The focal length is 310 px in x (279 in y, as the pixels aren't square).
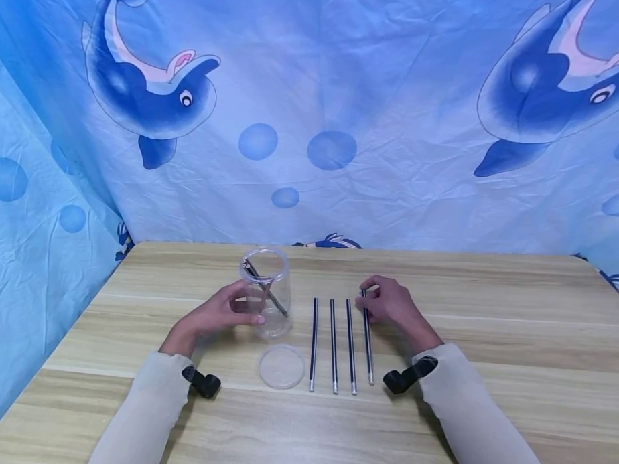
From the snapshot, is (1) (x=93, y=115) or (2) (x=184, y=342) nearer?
(2) (x=184, y=342)

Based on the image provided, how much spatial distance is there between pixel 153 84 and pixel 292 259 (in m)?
0.460

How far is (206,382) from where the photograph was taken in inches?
17.27

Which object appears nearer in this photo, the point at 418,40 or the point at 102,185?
the point at 418,40

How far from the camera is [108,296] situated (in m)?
0.598

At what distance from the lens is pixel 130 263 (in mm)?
679

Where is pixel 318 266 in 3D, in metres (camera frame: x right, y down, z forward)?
(0.019, 0.085, 0.686)

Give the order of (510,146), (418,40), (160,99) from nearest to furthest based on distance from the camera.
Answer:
(418,40), (160,99), (510,146)

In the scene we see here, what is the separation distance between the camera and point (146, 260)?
2.263ft

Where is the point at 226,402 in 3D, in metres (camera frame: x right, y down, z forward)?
(-0.121, 0.280, 0.447)

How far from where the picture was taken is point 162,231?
73.5cm

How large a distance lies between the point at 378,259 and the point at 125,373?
1.772 feet

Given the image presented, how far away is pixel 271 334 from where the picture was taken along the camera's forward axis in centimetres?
54.3

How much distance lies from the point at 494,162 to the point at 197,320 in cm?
57.5

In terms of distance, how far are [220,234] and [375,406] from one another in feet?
1.625

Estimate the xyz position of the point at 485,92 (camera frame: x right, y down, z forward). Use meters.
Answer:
(0.260, -0.231, 0.496)

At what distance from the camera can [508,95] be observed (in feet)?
1.635

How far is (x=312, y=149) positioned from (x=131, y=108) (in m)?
0.328

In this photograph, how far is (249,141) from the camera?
55.5 cm

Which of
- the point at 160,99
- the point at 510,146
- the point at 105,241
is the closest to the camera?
the point at 160,99

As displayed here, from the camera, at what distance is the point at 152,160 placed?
22.98 inches

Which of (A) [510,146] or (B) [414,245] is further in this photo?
(B) [414,245]

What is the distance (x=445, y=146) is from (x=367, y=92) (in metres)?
0.173
